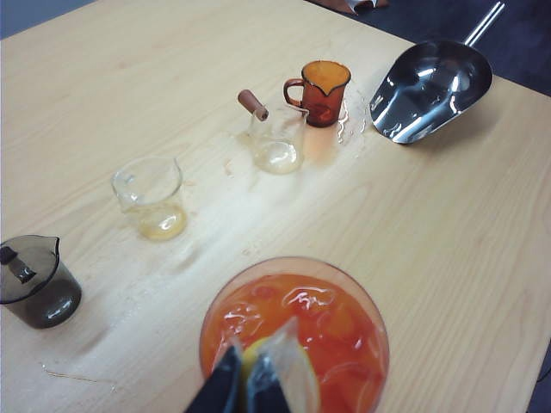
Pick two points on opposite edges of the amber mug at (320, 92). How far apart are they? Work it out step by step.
True size ≈ 7.1 cm
Edges: (285, 82), (341, 99)
Apparent size = √((341 - 285)² + (99 - 82)²) = 59 px
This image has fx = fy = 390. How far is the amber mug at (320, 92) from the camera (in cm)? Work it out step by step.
Distance = focal length · true size / apparent size = 390 · 7.1 / 59 = 46.9 cm
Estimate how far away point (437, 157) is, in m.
0.472
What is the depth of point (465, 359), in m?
0.326
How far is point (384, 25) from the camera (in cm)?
216.0
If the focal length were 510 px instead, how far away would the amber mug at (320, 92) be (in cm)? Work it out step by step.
Distance = focal length · true size / apparent size = 510 · 7.1 / 59 = 61.4 cm
